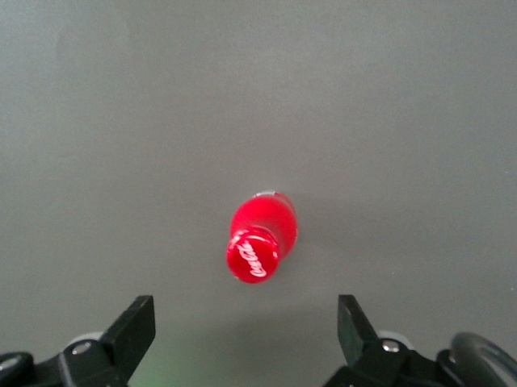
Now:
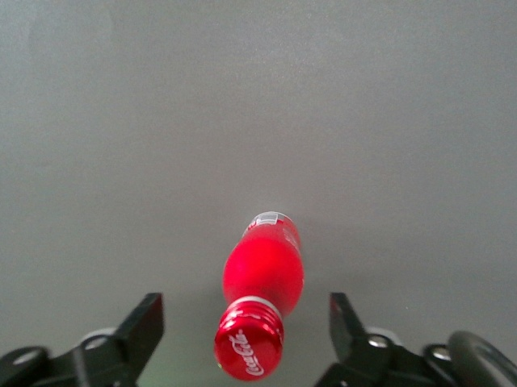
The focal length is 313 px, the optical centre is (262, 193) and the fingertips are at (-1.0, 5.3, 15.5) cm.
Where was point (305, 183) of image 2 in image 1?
[299, 164]
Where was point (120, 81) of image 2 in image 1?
[135, 80]
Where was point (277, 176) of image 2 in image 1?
[274, 159]
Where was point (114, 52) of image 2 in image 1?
[130, 56]
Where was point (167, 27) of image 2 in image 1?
[176, 33]
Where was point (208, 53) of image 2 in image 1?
[211, 54]
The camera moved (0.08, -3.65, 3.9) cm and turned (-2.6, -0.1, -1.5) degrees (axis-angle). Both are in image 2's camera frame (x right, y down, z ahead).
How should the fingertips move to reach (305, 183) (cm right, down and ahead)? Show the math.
In image 1: (299, 164)
Lens distortion: small
Without the rotation = (299, 164) rotated by (2.6, 0.1, 1.5) degrees = (301, 151)
Disparity in y = 151 − 183 = -32 px
Pixels from centre = 151 − 193 = -42 px
Depth = (focal length × move down − pixels from centre × move ahead) / disparity = (313 × (-3.65) − (-42) × 3.9) / (-32) = (-1142.45 − (-163.8)) / (-32) = -978.65 / (-32) = 30.6 cm
Right of the camera = (x − centre x) × depth / focal length = (305 − 262) × 30.6 / 313 = 4.2 cm
Down from the camera = (y − centre y) × depth / focal length = (183 − 193) × 30.6 / 313 = -1.0 cm
From the fingertips = (right, down, depth) − fingertips = (4.2, -1.0, 30.6) − (-1.0, 5.3, 15.5) = (5.2, -6.3, 15.1) cm
Between the fingers? no
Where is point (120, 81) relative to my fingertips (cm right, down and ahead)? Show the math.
In image 1: (135, 80)
Lens distortion: small
Without the rotation = (135, 80) rotated by (2.6, 0.1, 1.5) degrees = (137, 60)
Disparity in y = 60 − 81 = -21 px
Pixels from centre = 60 − 193 = -133 px
Depth = (focal length × move down − pixels from centre × move ahead) / disparity = (313 × (-3.65) − (-133) × 3.9) / (-21) = (-1142.45 − (-518.7)) / (-21) = -623.75 / (-21) = 29.7 cm
Right of the camera ≈ -13.5 cm
Down from the camera ≈ -10.8 cm
From the fingertips = (right, down, depth) − fingertips = (-13.5, -10.8, 29.7) − (-1.0, 5.3, 15.5) = (-12.5, -16.1, 14.2) cm
Between the fingers? no
